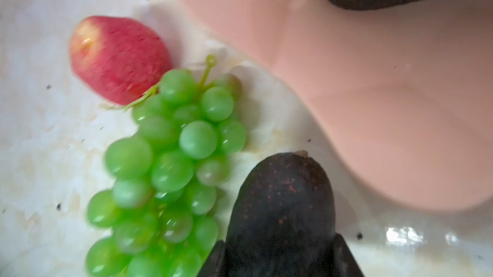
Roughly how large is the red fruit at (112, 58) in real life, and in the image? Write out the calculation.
True size ≈ 4.7 cm
Edge pixels: (87, 84), (145, 26)
Apparent size = √((145 − 87)² + (84 − 26)²) = 82 px
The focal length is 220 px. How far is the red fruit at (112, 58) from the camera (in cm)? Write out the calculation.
Distance = focal length × true size / apparent size = 220 × 4.7 / 82 = 12.6 cm
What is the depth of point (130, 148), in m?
0.097
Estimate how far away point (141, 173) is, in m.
0.098
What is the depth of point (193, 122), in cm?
11.1
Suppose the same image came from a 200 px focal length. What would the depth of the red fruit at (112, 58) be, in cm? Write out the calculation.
Distance = focal length × true size / apparent size = 200 × 4.7 / 82 = 11.5 cm
